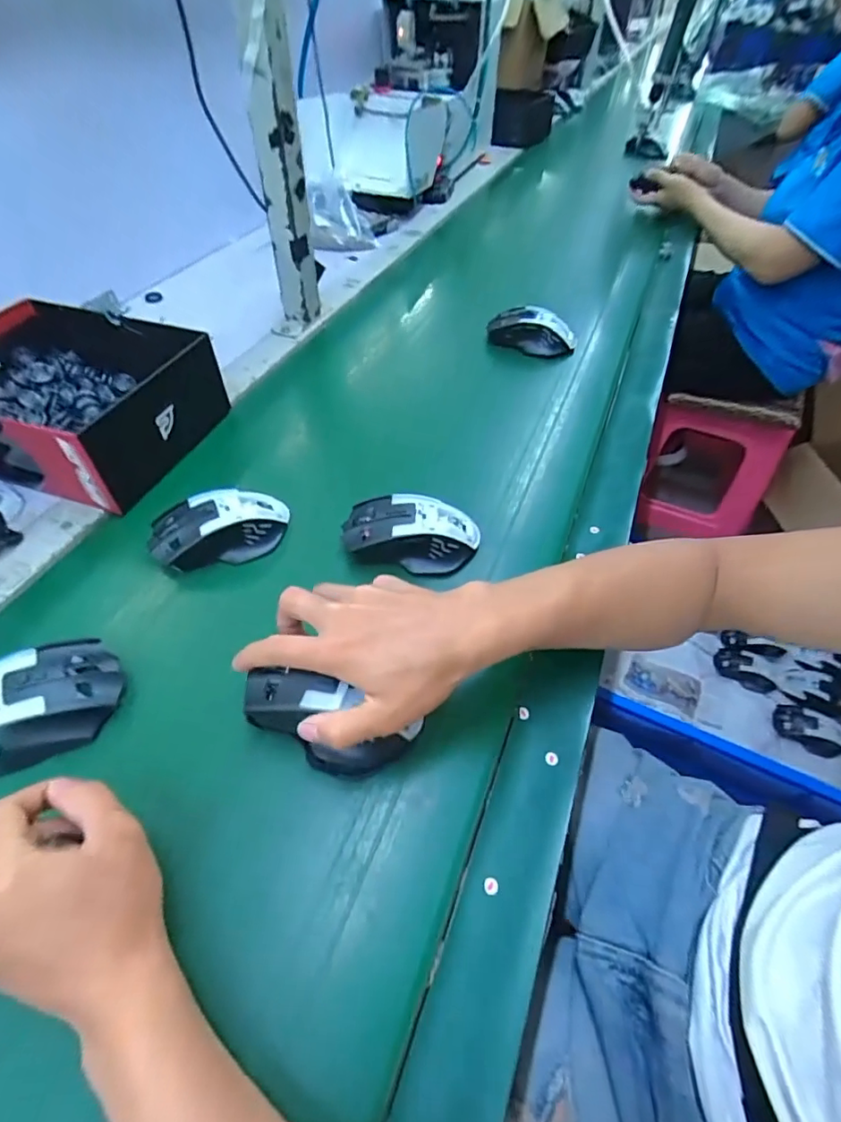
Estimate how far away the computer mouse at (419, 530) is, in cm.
45.6
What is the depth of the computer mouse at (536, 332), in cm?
69.4
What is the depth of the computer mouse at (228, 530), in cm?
46.1
